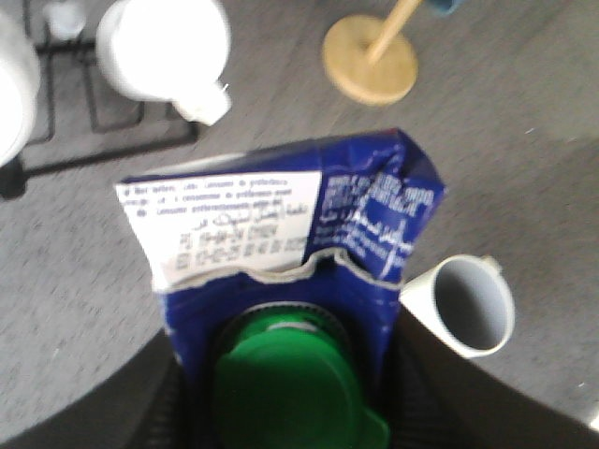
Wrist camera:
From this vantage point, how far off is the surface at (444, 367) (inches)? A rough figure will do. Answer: 3 in.
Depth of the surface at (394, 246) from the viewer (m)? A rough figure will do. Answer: 0.08 m.
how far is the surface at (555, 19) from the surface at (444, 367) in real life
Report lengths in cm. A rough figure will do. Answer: 88 cm.
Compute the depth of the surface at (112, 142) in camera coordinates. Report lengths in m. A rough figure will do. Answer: 0.45 m.
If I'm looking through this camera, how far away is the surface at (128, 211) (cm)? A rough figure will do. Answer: 7 cm.
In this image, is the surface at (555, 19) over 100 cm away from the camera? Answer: Nope.
